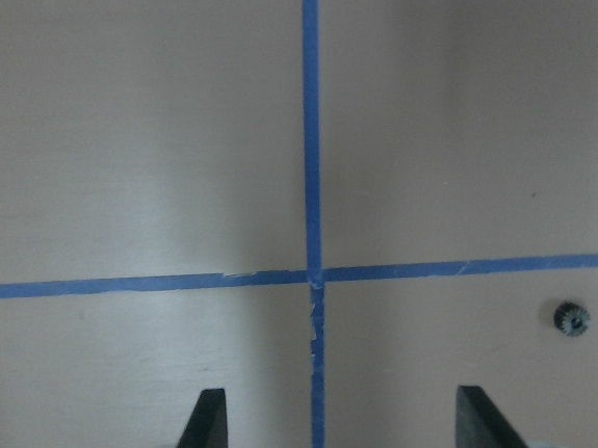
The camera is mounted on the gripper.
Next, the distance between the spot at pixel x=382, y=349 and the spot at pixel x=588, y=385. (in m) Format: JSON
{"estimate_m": 0.149}
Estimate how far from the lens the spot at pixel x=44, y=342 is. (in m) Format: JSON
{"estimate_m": 0.313}
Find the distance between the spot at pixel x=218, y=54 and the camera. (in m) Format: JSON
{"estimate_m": 0.289}
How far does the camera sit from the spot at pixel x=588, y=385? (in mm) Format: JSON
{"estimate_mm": 332}
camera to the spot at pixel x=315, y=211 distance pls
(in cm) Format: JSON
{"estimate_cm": 30.8}
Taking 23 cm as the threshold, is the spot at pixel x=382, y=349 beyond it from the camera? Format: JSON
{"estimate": true}
